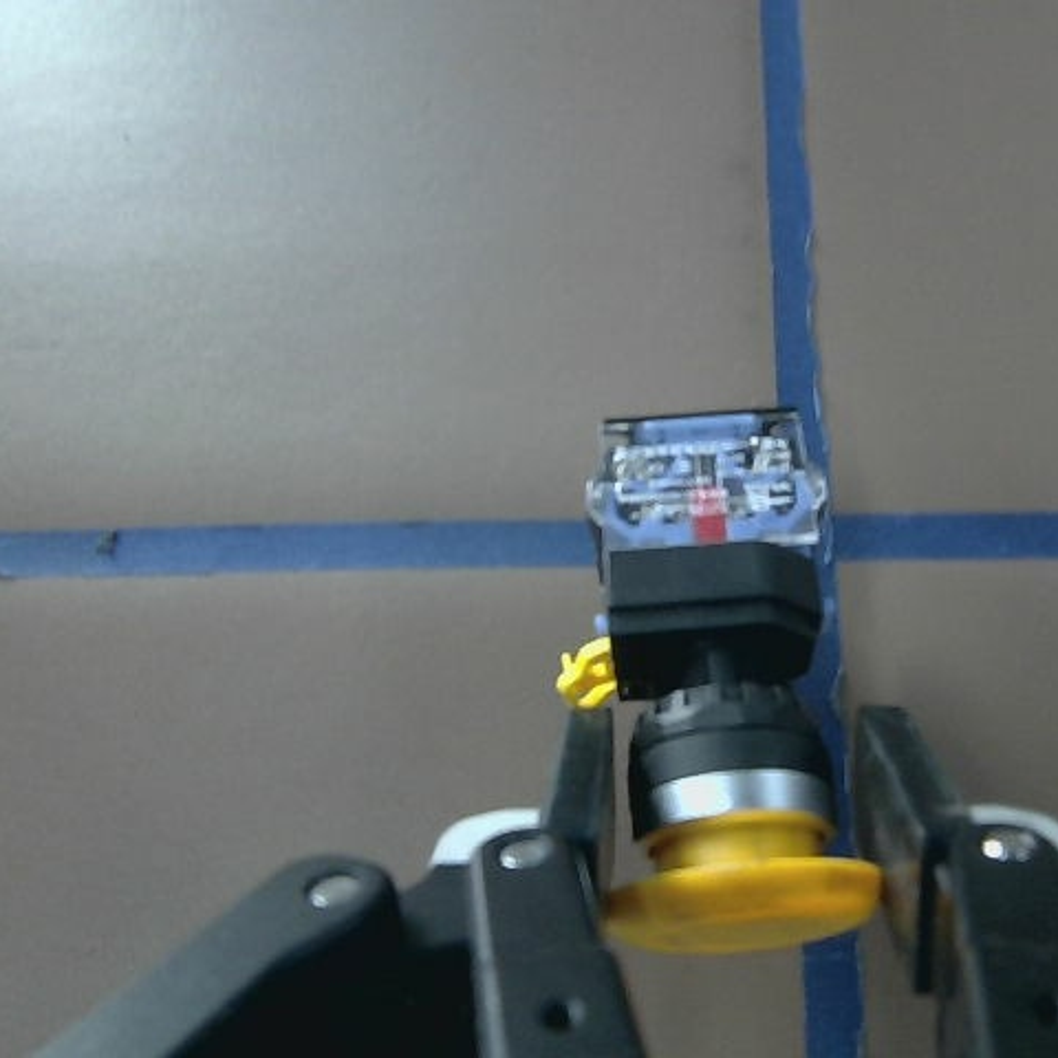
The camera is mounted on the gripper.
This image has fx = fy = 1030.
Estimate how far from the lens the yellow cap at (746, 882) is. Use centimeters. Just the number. 13.0
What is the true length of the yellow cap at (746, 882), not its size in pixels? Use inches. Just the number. 1.3
